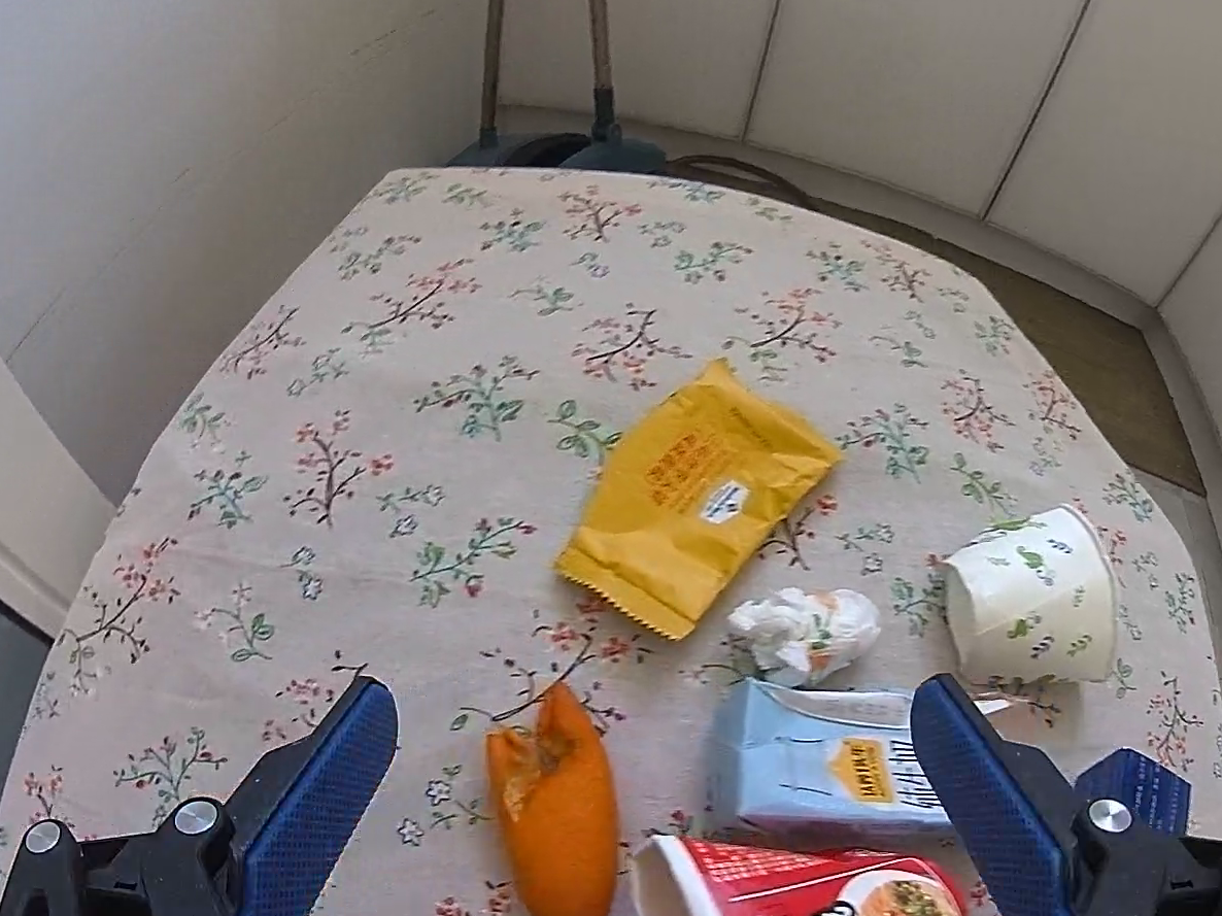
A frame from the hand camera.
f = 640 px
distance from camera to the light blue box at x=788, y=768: 18.8 cm
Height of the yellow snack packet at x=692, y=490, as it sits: 1.8 cm
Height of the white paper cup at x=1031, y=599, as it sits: 4.0 cm
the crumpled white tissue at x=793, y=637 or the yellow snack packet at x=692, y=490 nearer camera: The crumpled white tissue
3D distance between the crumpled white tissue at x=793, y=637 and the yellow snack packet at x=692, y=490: 7.7 cm
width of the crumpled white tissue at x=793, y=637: 3.6 cm
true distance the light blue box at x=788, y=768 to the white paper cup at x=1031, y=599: 13.0 cm
